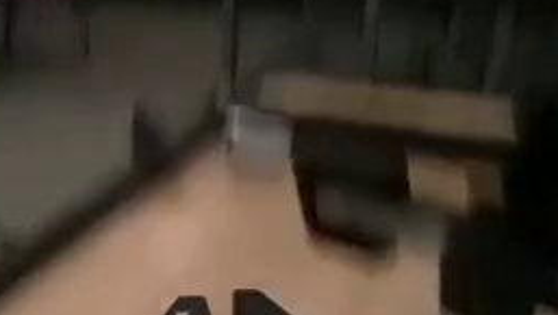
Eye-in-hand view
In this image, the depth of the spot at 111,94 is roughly 325 cm.
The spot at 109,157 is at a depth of 256 cm.
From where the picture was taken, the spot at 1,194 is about 224 cm away.
